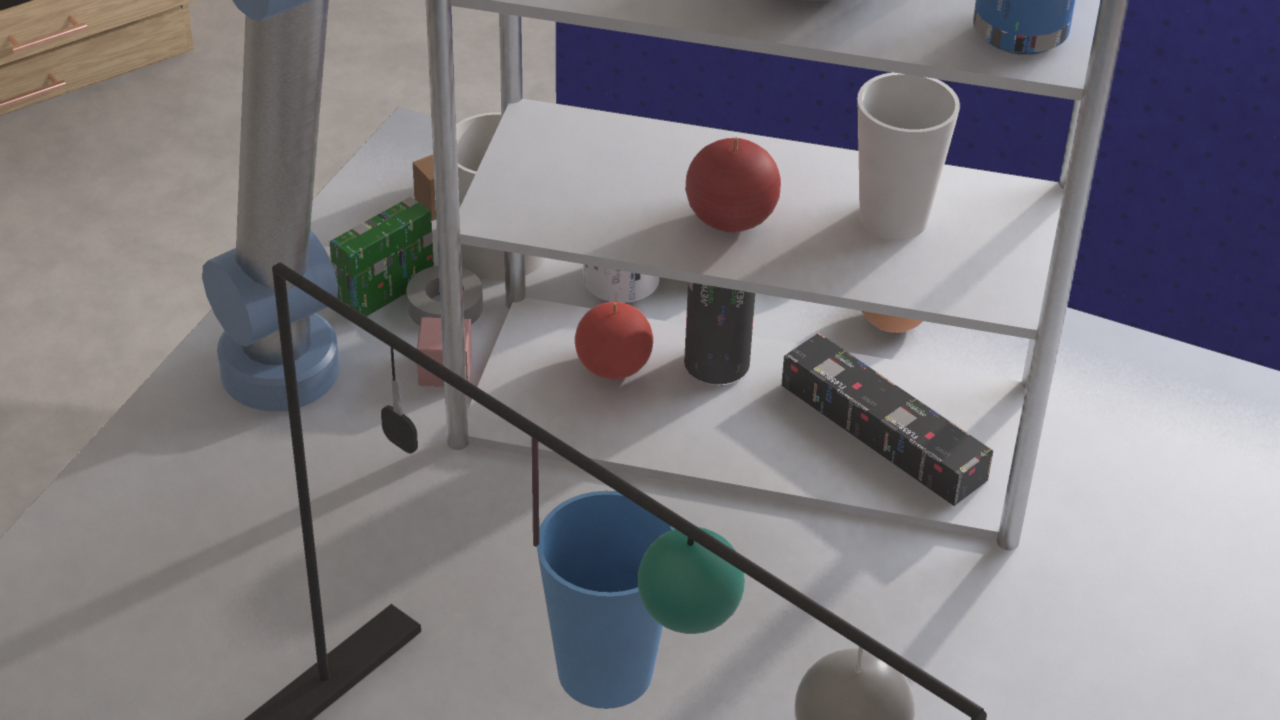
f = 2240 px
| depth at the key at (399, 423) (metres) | 1.30 |
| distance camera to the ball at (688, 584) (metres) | 1.16 |
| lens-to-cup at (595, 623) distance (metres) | 1.26 |
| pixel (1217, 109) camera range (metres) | 2.12 |
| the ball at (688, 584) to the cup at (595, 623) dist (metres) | 0.12 |
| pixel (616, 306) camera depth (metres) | 1.77 |
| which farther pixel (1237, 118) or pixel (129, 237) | pixel (129, 237) |
